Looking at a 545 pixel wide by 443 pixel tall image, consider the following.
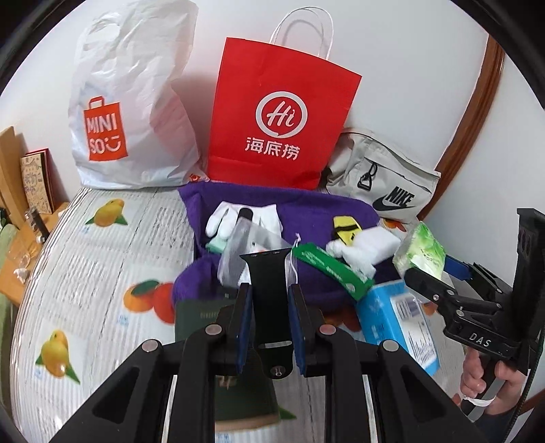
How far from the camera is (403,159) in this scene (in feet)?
1.24

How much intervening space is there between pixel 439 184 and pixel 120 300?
892mm

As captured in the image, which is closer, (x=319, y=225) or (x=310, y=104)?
(x=310, y=104)

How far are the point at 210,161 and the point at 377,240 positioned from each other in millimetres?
320

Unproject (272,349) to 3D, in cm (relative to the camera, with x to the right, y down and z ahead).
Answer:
(0.2, 6.7, 11.2)

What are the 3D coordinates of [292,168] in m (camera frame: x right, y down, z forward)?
(0.043, -0.129, 0.377)

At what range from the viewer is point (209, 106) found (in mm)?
366

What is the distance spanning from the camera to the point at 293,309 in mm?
95

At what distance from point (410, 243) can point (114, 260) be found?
35.0cm

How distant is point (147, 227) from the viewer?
0.909 feet

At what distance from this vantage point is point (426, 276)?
0.14 m

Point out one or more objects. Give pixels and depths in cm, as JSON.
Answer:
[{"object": "black strap", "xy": [267, 296], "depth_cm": 11.9}]

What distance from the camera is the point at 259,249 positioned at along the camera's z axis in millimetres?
272

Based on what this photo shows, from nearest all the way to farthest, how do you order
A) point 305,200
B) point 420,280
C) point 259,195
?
1. point 420,280
2. point 259,195
3. point 305,200

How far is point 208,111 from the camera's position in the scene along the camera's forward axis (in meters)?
0.37

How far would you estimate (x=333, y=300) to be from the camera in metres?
0.24

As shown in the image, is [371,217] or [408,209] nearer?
[371,217]

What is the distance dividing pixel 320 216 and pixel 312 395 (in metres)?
0.30
